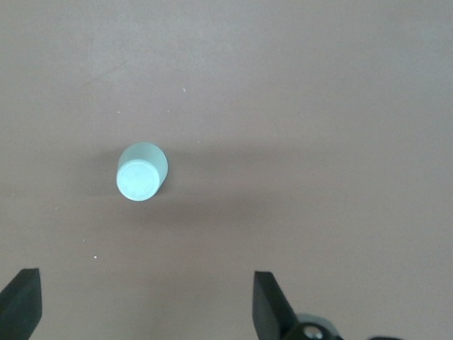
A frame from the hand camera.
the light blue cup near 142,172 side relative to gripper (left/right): left
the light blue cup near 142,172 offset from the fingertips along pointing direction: 304 millimeters
